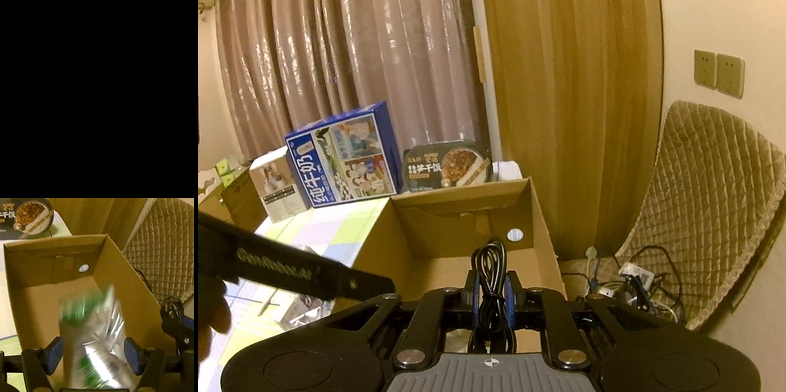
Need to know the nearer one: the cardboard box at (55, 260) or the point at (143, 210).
The cardboard box at (55, 260)
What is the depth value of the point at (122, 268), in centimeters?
34.0 cm
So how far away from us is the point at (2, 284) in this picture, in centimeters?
36.5 cm
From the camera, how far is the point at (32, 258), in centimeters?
31.6 cm
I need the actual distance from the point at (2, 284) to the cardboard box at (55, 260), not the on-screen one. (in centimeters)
13.9 cm
